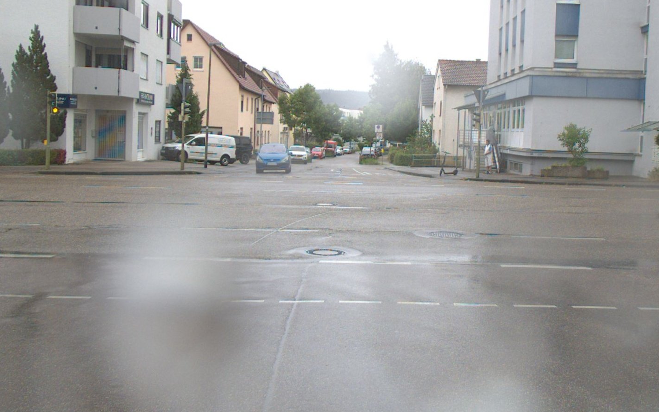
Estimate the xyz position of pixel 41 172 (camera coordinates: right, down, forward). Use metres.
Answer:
(-11.48, -1.29, 30.38)

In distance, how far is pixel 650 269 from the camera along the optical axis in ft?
39.7

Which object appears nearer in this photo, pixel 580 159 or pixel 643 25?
pixel 580 159

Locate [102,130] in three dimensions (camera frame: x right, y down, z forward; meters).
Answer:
(-11.91, -3.77, 39.83)

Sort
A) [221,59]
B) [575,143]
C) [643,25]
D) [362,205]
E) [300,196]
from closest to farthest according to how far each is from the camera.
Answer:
[362,205] < [300,196] < [575,143] < [643,25] < [221,59]

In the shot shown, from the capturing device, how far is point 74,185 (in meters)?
25.4

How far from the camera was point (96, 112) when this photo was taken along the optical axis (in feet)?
131

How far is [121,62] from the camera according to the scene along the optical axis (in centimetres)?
3960

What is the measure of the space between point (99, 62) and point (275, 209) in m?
27.8

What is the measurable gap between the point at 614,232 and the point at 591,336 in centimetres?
969

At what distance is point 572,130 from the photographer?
1293 inches

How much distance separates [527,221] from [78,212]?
431 inches

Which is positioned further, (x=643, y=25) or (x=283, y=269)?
(x=643, y=25)

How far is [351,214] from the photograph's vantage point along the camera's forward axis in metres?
19.0

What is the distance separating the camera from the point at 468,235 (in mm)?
15533

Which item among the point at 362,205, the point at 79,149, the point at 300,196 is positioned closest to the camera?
the point at 362,205

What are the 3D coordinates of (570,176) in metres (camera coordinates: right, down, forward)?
(10.60, -1.21, 32.61)

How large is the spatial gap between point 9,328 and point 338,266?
5.40m

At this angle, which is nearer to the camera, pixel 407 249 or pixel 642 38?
pixel 407 249

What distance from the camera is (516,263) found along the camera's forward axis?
488 inches

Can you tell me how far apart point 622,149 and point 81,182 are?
83.4 ft

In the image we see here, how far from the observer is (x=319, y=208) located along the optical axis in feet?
65.8

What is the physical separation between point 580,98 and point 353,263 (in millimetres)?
27969
